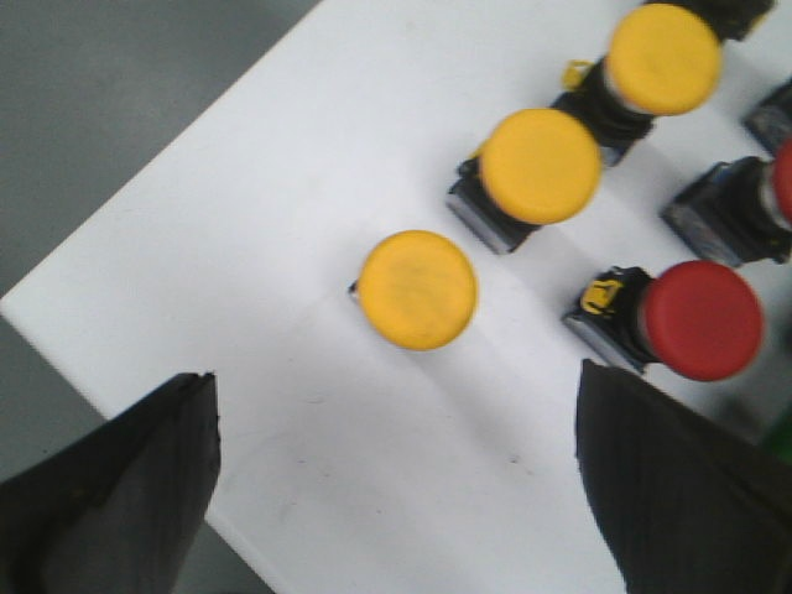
Would you say the yellow button at (416,284) is wider than 0.9 inches?
=> Yes
On the image's horizontal axis, does the yellow button at (416,284) fall left or right of the red button at (702,312)?
=> left
In terms of width, is the red button at (702,312) smaller than 3 inches?
=> Yes
